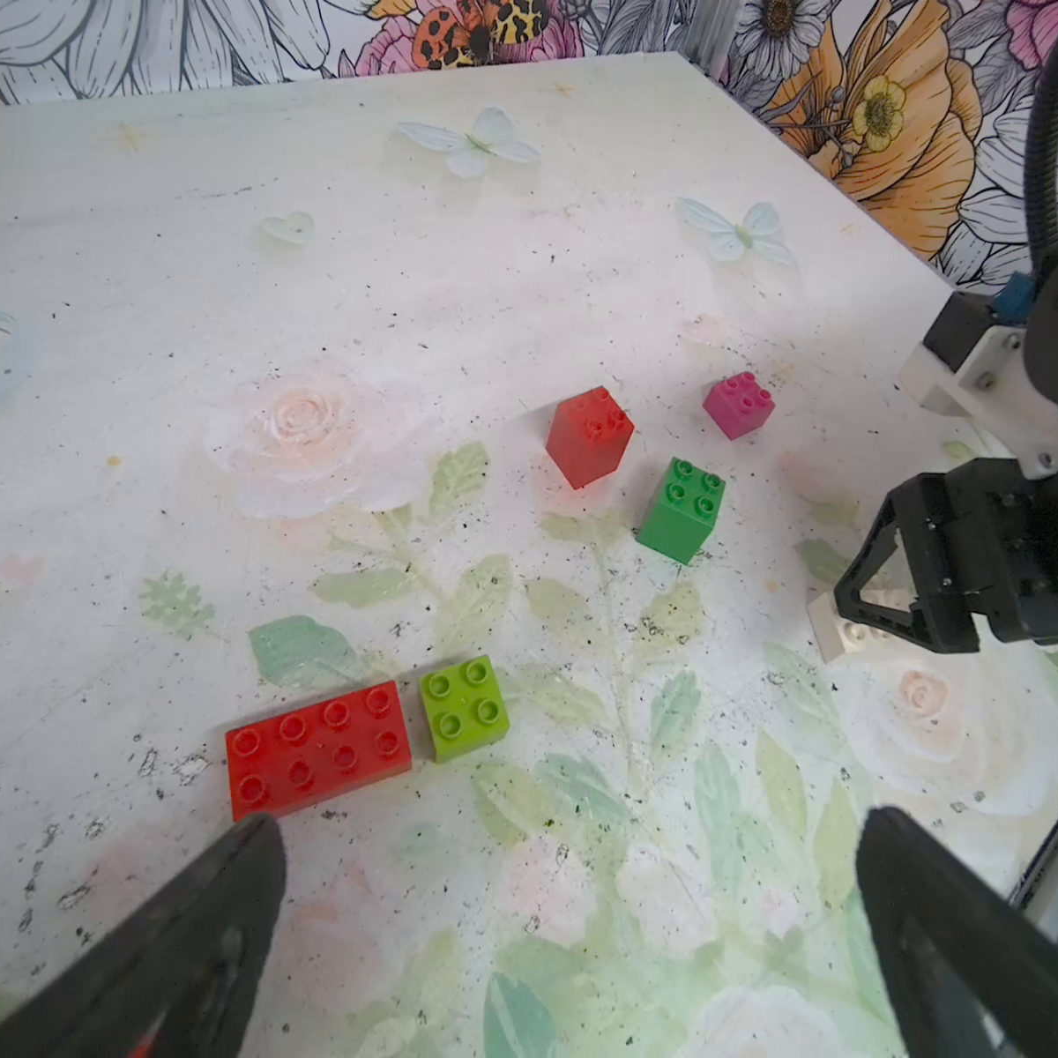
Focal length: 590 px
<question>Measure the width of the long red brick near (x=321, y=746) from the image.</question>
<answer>About 3.4 cm.</answer>
